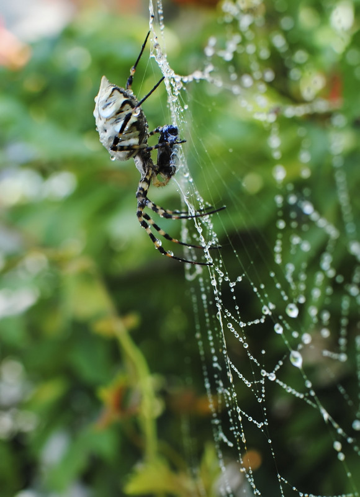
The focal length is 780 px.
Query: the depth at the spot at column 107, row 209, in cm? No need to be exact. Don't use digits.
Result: twenty-one centimetres
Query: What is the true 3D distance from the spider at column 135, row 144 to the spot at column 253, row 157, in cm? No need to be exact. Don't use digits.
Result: seven centimetres
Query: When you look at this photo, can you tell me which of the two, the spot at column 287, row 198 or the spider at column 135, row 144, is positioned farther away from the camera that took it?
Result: the spot at column 287, row 198
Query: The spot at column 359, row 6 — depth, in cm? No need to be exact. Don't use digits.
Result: twenty-one centimetres
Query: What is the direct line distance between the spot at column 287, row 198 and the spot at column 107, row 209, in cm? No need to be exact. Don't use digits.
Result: five centimetres
